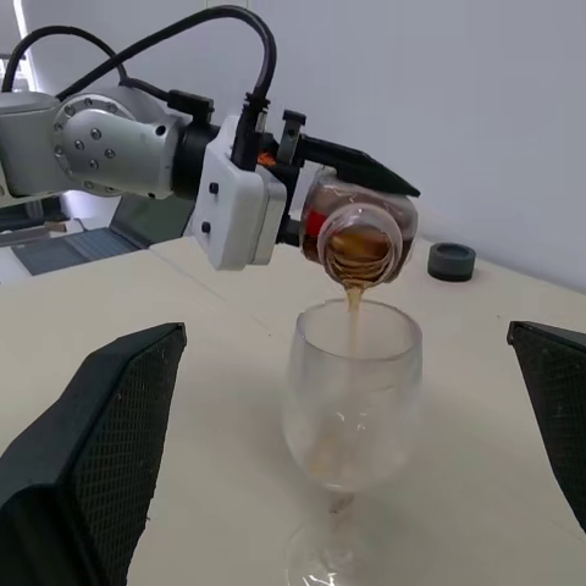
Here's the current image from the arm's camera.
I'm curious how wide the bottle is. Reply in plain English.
Somewhere near 5.5 cm.
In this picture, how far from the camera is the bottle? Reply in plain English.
22.1 cm from the camera.
